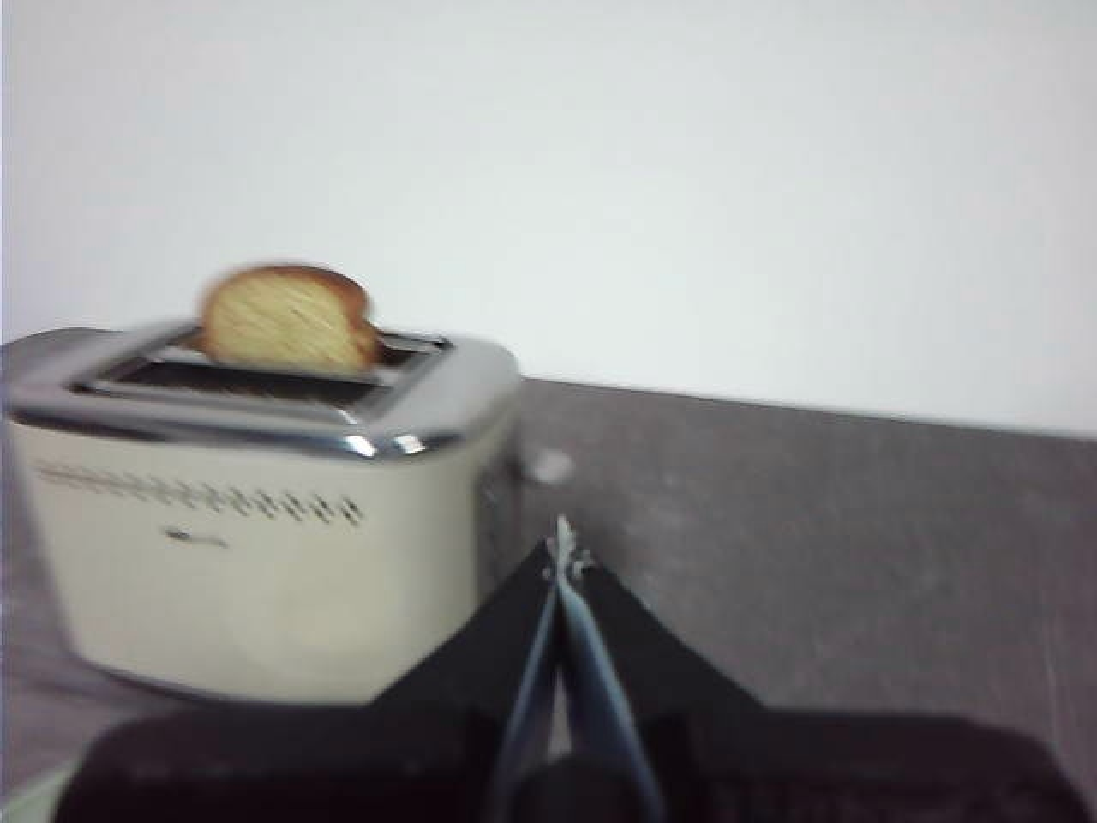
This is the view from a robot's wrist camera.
[request] Measure the width of the toaster at [276, 535] from the image.
[reply] About 0.170 metres
[request] Estimate the real-world distance between the toaster at [276, 535] and the bread at [268, 316].
[reply] About 0.127 metres
[request] Could you estimate how far the bread at [268, 316] is from the camera?
[reply] About 0.415 metres
[request] What is the true length of the toaster at [276, 535], not its size in pixels?
[reply] About 0.244 metres
